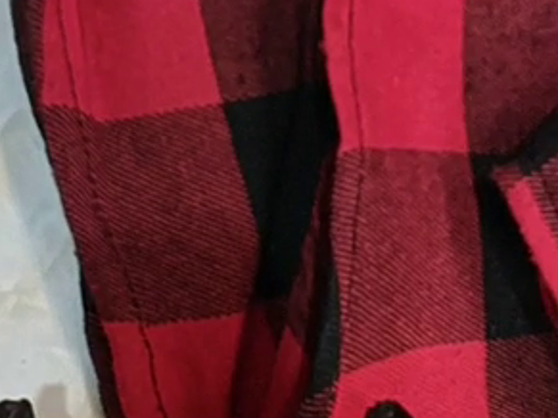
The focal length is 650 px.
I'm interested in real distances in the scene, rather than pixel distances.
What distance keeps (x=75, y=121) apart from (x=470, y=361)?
8.9 cm

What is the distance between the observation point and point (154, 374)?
0.118m

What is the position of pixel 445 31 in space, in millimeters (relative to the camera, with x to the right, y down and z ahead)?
(34, -35, 125)

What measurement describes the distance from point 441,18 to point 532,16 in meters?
0.022

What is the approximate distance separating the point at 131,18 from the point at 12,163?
38 millimetres

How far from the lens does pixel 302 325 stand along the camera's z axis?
11.9cm

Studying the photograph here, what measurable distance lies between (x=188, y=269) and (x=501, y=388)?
6.8 cm

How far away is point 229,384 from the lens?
0.124m

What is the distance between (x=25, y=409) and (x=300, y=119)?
71mm

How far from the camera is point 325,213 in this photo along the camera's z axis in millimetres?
119

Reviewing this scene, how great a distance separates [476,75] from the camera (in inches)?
5.02

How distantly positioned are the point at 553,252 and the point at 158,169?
0.077 m

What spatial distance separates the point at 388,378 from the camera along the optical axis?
0.396 ft

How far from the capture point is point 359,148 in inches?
4.57

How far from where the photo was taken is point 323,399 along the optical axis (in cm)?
11.7

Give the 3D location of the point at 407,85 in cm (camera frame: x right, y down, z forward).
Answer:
(2.5, -2.3, 12.4)

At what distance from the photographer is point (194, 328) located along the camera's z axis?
0.120 m

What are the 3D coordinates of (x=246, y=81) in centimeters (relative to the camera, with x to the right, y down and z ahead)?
(-0.6, -2.4, 12.0)
